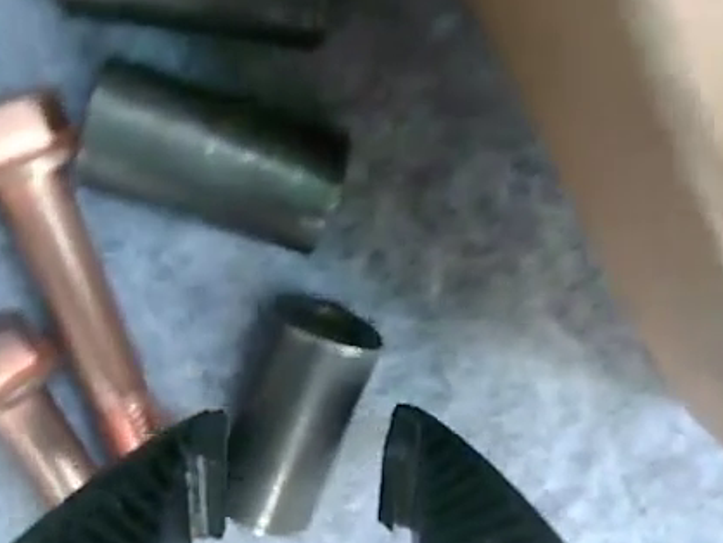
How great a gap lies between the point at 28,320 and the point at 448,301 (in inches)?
2.70

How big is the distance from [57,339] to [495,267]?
7.2 cm

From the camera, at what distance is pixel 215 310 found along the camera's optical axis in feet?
0.420

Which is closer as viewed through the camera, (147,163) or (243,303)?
(147,163)

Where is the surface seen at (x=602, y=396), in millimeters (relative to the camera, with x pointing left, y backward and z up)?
(-42, -136, -22)

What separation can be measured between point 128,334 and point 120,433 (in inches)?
0.63

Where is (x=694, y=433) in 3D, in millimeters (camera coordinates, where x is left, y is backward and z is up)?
(-59, -140, -29)

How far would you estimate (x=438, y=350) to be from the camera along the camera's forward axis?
13.2 cm

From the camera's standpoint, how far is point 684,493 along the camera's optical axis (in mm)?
144

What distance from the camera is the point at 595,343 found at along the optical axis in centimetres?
13.3

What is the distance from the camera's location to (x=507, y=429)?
5.41 inches

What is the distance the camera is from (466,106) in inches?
4.69

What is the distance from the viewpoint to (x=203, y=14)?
0.331ft

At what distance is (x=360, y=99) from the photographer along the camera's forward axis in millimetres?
118

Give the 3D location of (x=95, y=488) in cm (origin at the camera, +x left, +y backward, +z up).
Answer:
(3.6, -10.4, -3.0)

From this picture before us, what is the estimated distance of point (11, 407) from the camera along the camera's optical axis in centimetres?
11.9

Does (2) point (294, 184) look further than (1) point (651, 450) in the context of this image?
No

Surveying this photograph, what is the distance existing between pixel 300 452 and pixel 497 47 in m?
0.067

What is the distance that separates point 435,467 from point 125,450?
51 mm

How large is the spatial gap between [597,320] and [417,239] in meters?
0.033

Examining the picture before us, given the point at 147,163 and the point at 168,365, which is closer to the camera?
the point at 147,163
